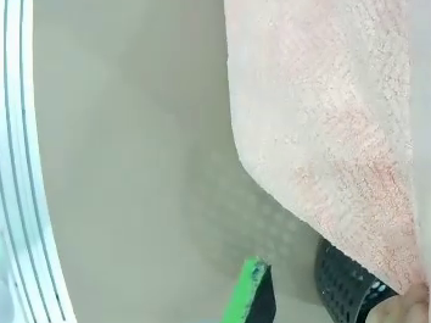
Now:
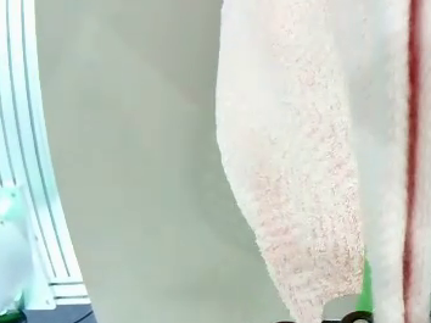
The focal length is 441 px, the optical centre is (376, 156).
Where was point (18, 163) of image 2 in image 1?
out of view
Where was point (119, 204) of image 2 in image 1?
[114, 235]
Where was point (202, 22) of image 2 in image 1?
[192, 61]
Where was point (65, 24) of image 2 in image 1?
[62, 62]
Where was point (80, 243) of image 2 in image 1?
[75, 277]
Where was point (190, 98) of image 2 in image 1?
[182, 131]
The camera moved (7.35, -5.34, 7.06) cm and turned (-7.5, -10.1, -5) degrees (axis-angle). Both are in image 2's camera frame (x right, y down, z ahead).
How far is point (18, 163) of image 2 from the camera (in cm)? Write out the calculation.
In image 1: out of view, so can't triangulate
Depth ≈ 55.3 cm
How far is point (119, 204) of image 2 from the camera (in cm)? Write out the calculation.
In image 1: (114, 235)
Lens distortion: too large to triangulate
Depth ≈ 50.1 cm
